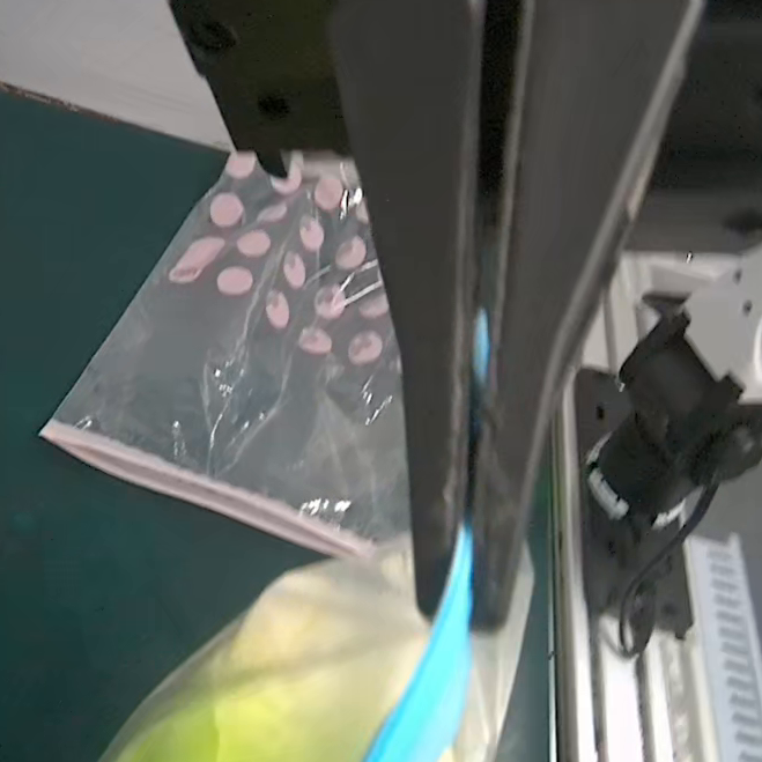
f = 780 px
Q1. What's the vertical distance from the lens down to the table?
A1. 439mm.

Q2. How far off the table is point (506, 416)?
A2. 369mm.

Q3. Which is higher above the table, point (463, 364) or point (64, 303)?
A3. Point (463, 364).

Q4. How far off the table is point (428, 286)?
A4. 374mm.

